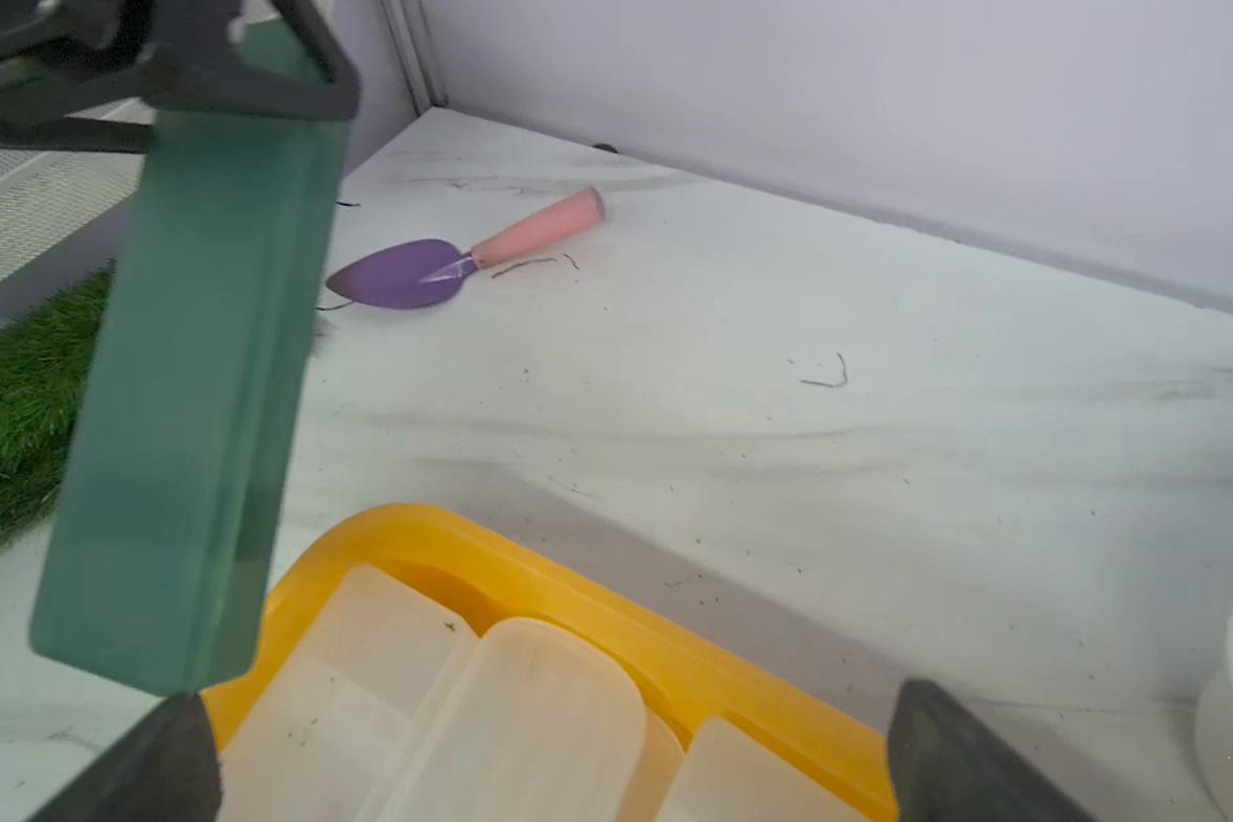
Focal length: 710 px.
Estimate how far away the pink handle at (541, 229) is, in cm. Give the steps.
Actual size ~ 10.2 cm
Edge pixels: (474, 260), (601, 202)
Size in the image = sqrt((601 - 474)**2 + (260 - 202)**2) = 140 px
Distance from the camera = focal length * actual size / size in the image = 710 * 10.2 / 140 = 51.7 cm
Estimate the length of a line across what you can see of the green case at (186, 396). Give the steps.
Actual size ~ 6.9 cm
Edge pixels: (89, 379), (295, 416)
Size in the image = sqrt((295 - 89)**2 + (416 - 379)**2) = 209 px
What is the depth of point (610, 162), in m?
0.591
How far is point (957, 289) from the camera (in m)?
0.431
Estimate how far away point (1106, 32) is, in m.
0.373
